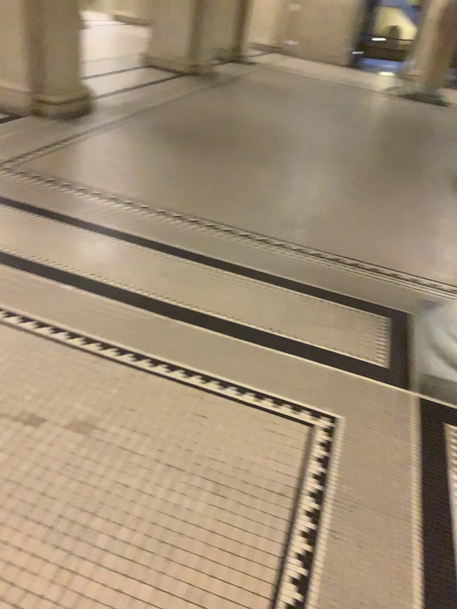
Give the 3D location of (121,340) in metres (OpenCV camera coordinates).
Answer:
(-0.48, 0.19, 2.28)

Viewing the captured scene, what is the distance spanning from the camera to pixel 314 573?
4.85ft

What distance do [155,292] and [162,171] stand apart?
1916 mm

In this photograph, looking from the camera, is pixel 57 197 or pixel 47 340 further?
pixel 57 197

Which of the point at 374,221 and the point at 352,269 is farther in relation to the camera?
the point at 374,221

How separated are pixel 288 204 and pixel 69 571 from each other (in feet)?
10.5

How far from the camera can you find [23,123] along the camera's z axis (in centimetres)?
497

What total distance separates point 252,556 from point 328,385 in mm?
895

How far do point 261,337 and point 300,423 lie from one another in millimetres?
549

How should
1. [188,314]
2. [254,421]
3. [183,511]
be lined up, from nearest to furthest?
1. [183,511]
2. [254,421]
3. [188,314]

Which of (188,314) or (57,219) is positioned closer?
(188,314)

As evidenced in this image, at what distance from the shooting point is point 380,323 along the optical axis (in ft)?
8.98

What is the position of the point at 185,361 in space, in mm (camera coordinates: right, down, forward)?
(-184, 279, 2215)

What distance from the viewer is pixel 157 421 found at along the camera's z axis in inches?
74.9

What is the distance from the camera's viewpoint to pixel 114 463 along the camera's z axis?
1702mm

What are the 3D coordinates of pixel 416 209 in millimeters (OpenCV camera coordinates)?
(1687, -791, 4520)

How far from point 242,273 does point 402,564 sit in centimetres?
177

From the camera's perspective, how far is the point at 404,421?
2.11m

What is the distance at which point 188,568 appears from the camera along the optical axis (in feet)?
4.72

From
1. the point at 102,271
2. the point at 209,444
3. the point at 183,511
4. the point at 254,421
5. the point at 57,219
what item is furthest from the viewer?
the point at 57,219

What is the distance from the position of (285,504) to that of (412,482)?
50 cm

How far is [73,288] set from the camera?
2.58 metres

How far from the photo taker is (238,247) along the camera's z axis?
326 centimetres
